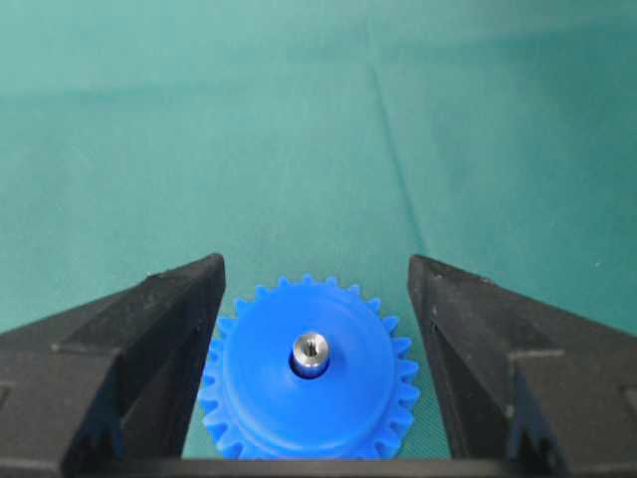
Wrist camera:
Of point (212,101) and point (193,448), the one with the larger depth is point (212,101).
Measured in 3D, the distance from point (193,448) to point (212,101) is 171 millimeters.
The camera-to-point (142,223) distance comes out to 292 millimeters.
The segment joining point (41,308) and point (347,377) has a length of 139 millimeters.
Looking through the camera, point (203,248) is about 287 millimeters away.
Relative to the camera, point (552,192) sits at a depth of 305 millimeters.
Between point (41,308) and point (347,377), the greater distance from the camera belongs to point (41,308).
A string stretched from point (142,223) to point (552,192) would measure 191 millimeters.
